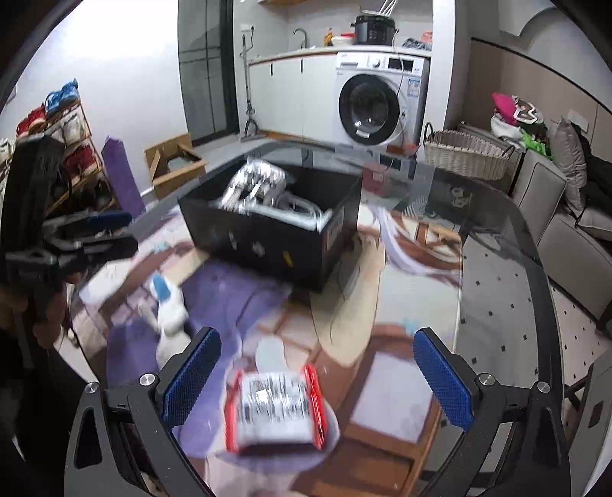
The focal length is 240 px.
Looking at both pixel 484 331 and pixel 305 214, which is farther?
pixel 484 331

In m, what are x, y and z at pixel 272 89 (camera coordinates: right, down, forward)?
(-0.409, -1.615, 1.691)

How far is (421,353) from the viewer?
101mm

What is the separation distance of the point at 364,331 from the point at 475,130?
148.2cm

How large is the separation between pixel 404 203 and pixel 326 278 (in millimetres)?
315

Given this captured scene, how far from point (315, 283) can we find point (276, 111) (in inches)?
87.41

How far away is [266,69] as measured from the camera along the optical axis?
1579 mm

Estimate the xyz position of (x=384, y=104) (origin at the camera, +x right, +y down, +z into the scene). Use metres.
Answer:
(0.405, -0.968, 1.128)

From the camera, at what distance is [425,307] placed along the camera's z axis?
210mm

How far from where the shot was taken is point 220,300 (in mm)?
216

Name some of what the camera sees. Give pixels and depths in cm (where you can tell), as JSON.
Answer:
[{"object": "red-edged clear packet", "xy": [275, 405]}, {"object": "washing machine", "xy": [375, 107], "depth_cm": 120.8}]

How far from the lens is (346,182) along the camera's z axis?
0.26m

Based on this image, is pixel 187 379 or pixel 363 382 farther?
pixel 363 382

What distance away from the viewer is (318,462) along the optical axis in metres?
0.12

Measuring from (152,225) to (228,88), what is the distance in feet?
7.53

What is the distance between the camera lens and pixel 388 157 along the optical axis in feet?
1.67

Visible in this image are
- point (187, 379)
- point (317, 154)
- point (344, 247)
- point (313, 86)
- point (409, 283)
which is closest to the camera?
point (187, 379)

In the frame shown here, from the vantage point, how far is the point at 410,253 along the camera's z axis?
0.26 meters
